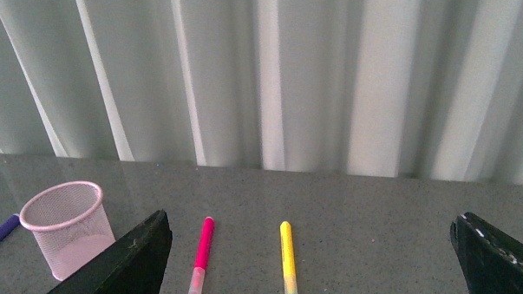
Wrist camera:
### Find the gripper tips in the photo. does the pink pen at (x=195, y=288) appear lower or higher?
Lower

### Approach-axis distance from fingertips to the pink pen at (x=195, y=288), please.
Around 20.1 cm

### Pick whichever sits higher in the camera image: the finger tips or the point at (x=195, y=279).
The finger tips

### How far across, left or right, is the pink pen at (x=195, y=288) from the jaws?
11.0 cm to the left

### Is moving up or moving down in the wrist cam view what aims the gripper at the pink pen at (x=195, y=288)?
Down

